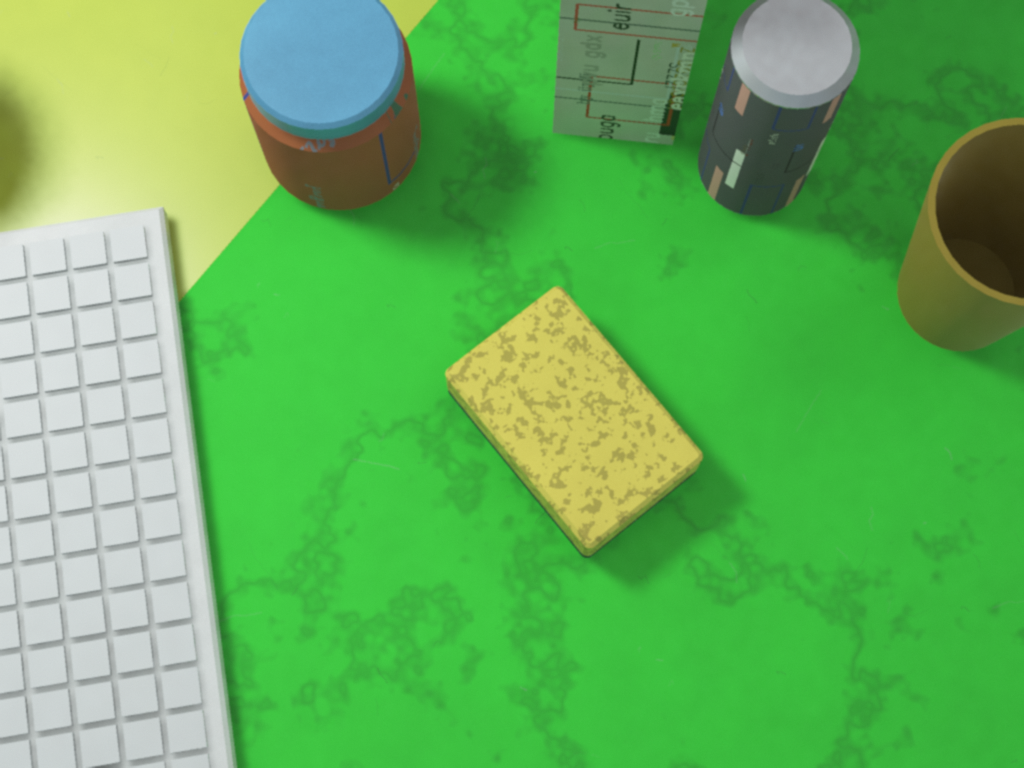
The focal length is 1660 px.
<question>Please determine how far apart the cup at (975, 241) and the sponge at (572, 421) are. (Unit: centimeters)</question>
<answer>21.8</answer>
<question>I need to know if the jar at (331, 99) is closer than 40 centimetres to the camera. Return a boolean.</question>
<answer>False</answer>
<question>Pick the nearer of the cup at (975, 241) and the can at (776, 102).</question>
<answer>can</answer>
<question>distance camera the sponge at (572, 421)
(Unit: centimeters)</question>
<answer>74.5</answer>
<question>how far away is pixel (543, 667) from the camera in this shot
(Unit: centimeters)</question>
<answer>75.0</answer>
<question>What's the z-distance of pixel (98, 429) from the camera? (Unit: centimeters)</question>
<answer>75.9</answer>
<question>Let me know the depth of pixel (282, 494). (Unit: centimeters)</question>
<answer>77.0</answer>
